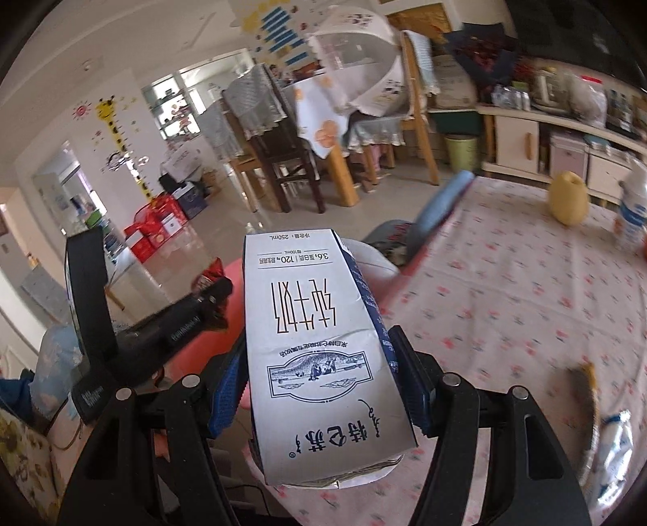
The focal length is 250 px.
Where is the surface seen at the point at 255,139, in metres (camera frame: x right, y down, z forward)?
(-0.409, -0.746, 1.349)

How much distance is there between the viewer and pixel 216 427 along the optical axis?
6.2cm

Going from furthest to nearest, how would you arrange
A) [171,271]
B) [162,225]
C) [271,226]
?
[162,225] > [171,271] > [271,226]

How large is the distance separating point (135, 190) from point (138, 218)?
1.306 feet

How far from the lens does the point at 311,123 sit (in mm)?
1096

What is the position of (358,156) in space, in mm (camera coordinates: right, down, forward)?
(240, -734, 1600)

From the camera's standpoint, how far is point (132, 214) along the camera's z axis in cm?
235.9

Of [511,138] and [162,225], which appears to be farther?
[162,225]

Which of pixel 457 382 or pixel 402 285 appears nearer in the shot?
pixel 457 382

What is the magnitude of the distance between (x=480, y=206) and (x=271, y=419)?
411mm

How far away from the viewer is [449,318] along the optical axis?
9.05 inches

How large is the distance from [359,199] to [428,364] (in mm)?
1465

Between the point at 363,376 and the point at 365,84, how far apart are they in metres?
1.403

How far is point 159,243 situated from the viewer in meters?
2.417

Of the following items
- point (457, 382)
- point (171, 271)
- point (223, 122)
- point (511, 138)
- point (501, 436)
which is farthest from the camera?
point (171, 271)

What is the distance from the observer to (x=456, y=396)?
62 mm

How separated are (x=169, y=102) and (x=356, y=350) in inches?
175.27

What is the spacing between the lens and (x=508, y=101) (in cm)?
75.3

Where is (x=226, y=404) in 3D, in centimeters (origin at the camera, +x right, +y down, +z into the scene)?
(-3.4, 4.9, 7.3)

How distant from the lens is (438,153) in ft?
4.564

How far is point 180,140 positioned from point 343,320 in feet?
11.349

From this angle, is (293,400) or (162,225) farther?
(162,225)

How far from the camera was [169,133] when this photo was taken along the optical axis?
2.959 m
